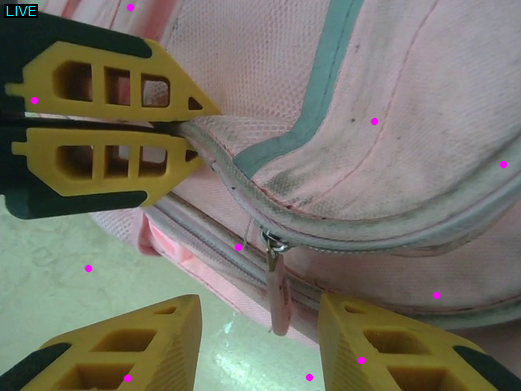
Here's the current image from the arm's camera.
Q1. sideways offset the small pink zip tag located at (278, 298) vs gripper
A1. About 0.6 centimeters right, I think.

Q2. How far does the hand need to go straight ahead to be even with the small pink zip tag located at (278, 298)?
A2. Still 1.0 centimeters.

